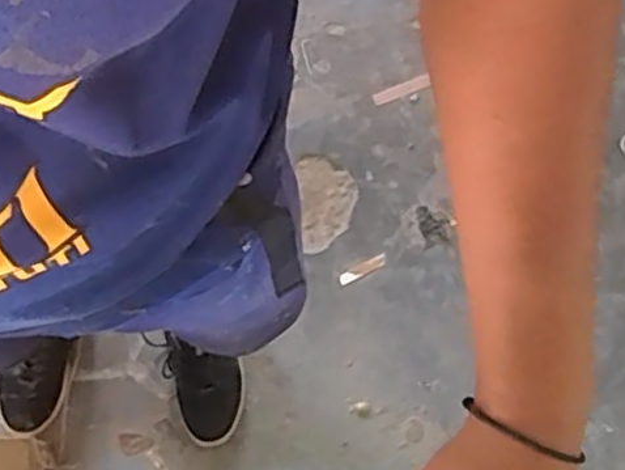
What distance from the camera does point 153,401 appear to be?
4.159 ft

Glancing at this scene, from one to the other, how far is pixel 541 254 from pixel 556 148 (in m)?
0.045

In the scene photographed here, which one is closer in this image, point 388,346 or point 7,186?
point 7,186

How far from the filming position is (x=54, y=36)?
221 millimetres

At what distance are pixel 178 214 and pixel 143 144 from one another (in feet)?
0.244

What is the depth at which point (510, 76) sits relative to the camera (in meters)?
0.334

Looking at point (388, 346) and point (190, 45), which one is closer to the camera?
point (190, 45)

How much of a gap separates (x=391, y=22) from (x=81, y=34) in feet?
4.162

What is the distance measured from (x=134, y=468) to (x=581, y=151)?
1.071m

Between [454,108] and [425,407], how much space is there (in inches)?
39.35

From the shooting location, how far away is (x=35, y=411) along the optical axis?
4.009 ft

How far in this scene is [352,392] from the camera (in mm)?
1269

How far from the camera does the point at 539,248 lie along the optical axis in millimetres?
329

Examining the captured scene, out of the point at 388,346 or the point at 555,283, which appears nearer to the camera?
the point at 555,283

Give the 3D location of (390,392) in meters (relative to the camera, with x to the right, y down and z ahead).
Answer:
(0.125, 0.255, 1.289)

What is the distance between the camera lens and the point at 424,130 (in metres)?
1.406

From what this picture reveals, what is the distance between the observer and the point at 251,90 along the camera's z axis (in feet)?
1.237

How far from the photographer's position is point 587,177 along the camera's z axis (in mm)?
342

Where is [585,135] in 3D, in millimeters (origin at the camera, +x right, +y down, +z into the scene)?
(113, -40, 342)

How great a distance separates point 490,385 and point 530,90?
0.121 meters

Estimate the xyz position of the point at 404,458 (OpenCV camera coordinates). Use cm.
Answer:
(14.8, 35.9, 127.0)
